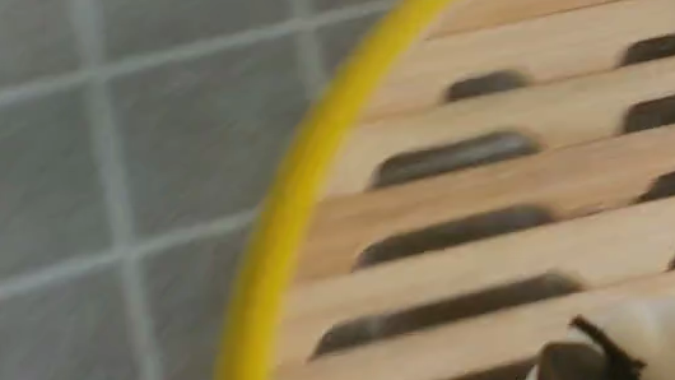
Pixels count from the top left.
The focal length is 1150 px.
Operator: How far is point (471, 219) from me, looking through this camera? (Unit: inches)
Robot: From the viewpoint of this photo, point (471, 219) is 9.4 in away.
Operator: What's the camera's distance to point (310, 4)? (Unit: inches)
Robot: The estimated depth of point (310, 4) from the camera is 10.3 in.
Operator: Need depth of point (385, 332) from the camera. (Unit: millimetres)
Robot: Measured from the camera, point (385, 332) is 228 mm away.
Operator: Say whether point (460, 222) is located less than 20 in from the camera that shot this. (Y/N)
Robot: Y
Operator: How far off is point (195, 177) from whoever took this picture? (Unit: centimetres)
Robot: Point (195, 177) sits 25.0 cm from the camera.
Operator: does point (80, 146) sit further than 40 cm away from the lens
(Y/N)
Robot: N
